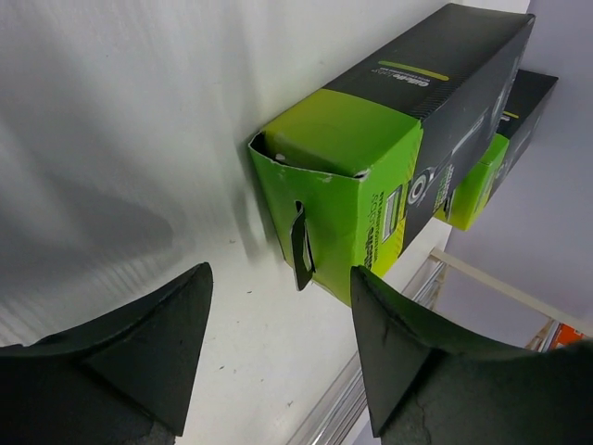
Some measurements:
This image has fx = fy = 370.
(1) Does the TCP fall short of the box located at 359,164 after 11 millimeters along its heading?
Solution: Yes
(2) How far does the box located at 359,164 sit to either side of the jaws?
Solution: Right: 0.029 meters
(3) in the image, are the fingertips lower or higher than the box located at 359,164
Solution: Lower
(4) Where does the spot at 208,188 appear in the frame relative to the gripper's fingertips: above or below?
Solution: Above
